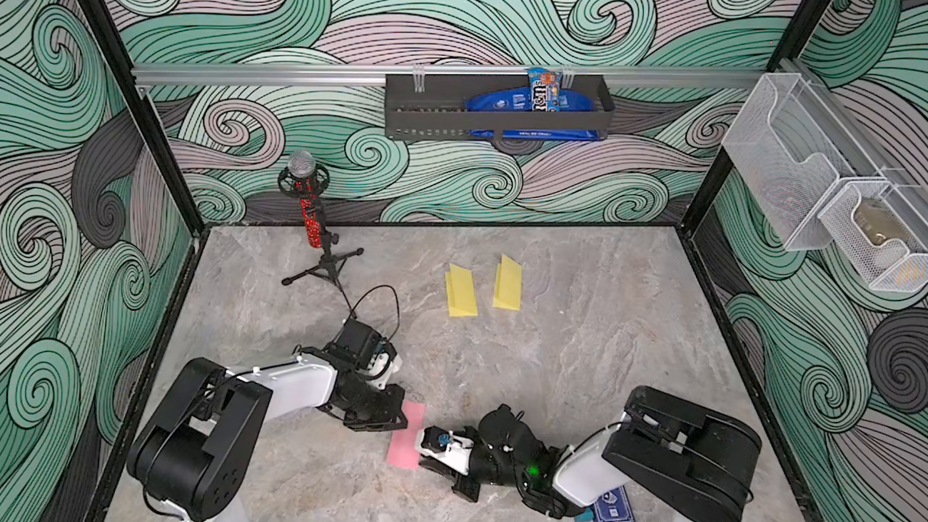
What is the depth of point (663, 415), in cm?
52.5
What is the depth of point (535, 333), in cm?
104.6
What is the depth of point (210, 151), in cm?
113.2
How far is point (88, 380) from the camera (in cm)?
87.7
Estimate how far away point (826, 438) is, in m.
0.864
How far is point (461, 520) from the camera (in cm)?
81.9
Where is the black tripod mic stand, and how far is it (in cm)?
(310, 180), 97.7 cm
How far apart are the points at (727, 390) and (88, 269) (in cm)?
115.7
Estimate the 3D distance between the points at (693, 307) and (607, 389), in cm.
29.7
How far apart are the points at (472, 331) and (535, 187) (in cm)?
38.9
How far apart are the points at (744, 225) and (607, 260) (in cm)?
27.9
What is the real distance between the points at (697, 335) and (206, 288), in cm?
102.2
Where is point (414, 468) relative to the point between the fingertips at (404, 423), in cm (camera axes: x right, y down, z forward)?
1.8, 5.9, -5.3
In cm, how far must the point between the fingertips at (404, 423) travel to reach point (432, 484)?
11.2
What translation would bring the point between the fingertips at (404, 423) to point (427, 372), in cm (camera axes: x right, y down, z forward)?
4.3, -7.6, 7.3
